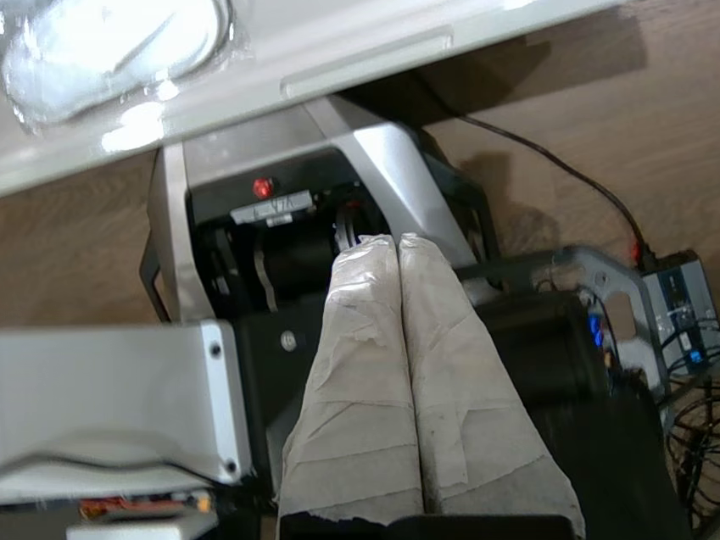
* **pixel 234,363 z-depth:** 43.3 cm
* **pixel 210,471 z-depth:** 40.4 cm
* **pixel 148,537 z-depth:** 40.9 cm
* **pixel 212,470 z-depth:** 40.5 cm
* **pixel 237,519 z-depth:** 44.0 cm
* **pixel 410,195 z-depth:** 75.8 cm
